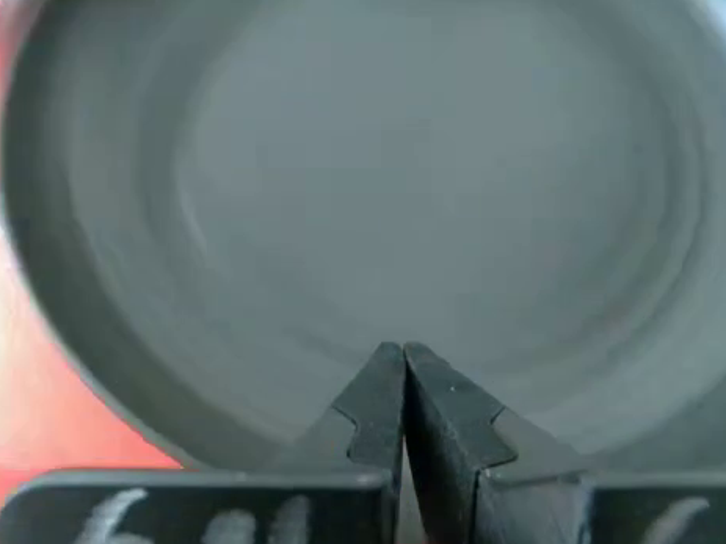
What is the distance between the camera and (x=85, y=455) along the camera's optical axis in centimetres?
13.7

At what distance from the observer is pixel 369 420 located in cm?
6.9

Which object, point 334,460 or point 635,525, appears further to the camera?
point 334,460

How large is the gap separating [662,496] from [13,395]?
6.46 inches

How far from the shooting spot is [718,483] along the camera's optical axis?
0.116 ft

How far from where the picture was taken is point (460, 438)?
0.066m

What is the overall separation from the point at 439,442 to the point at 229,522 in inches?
1.72

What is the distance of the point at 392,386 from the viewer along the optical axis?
0.082 metres

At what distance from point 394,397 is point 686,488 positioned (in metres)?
0.046

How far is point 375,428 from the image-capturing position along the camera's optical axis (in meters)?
0.067

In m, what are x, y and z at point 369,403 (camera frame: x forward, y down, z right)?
(0.075, 0.020, 0.001)

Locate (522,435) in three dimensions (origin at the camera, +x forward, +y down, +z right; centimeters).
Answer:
(6.6, 2.1, 2.1)

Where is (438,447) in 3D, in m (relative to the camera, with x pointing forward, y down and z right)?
(0.074, 0.026, 0.011)

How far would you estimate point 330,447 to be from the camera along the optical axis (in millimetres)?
62

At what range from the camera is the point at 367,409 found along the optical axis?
2.85 inches

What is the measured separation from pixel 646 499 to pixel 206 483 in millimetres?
31

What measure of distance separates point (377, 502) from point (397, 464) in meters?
0.027

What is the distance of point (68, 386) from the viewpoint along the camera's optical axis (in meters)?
0.145

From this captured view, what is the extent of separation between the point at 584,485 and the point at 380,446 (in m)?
0.030
